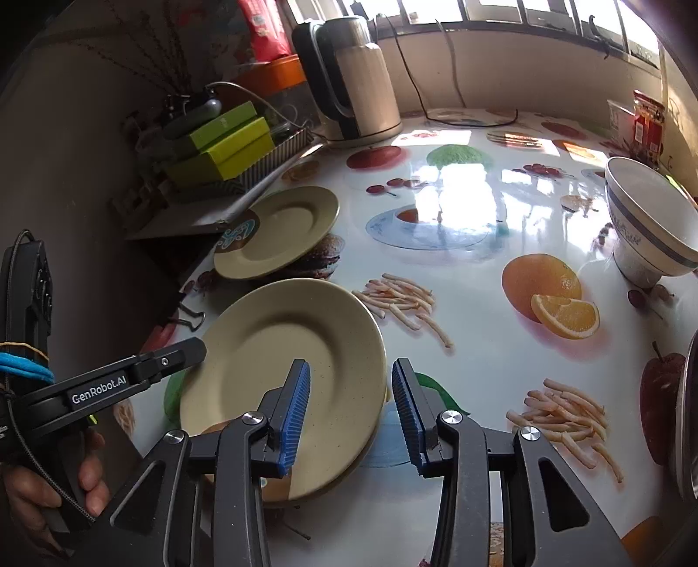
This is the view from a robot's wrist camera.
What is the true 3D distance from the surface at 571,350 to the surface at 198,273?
37.5cm
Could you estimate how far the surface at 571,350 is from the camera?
11.9cm
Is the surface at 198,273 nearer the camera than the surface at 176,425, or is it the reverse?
The surface at 176,425
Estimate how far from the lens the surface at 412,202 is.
25.3cm
